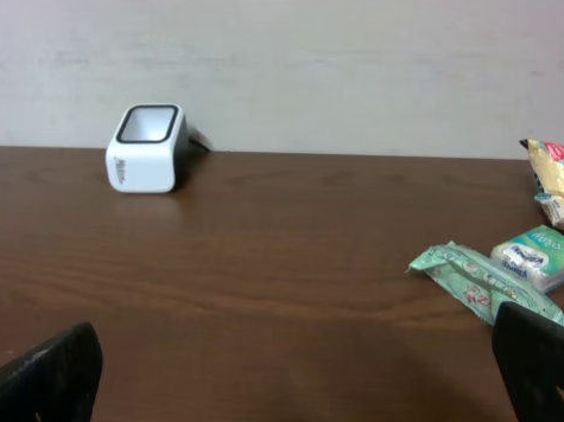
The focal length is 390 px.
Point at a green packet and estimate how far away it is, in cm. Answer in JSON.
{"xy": [477, 281], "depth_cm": 30.1}
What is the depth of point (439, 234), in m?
0.42
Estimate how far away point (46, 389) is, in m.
0.07
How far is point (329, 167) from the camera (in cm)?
56.3
